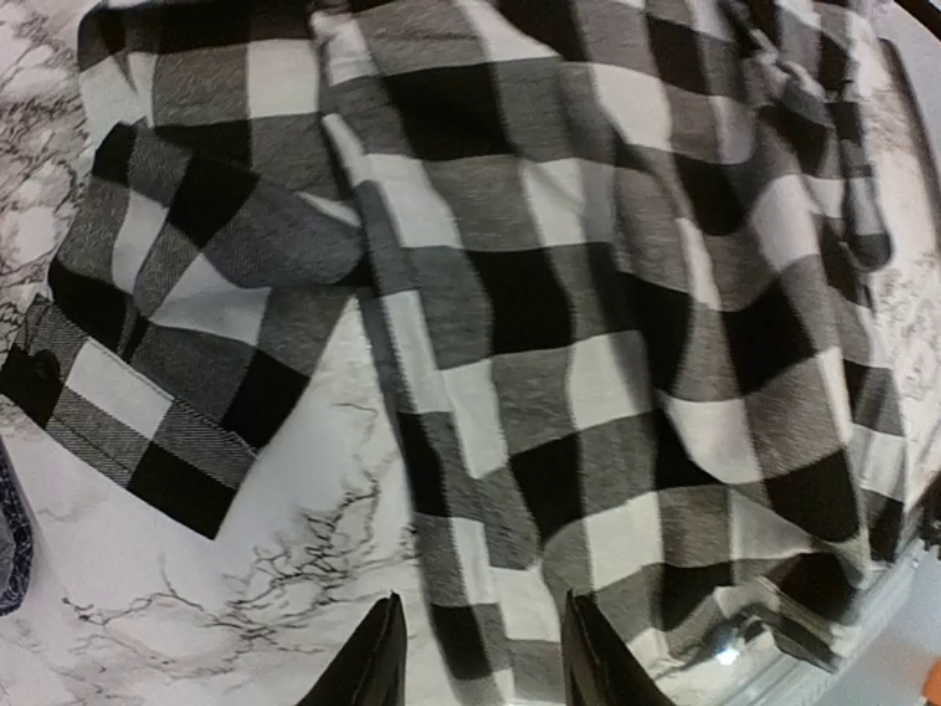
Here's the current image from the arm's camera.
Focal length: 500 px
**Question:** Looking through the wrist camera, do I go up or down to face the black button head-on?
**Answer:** up

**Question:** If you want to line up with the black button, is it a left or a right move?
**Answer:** left

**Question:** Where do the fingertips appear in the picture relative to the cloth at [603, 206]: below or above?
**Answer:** below

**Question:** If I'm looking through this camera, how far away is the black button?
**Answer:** 0.135 m

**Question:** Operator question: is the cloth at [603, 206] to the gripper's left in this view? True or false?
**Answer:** false

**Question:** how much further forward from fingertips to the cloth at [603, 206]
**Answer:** 0.117 m

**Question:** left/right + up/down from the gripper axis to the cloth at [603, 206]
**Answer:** 0.044 m right; 0.067 m up

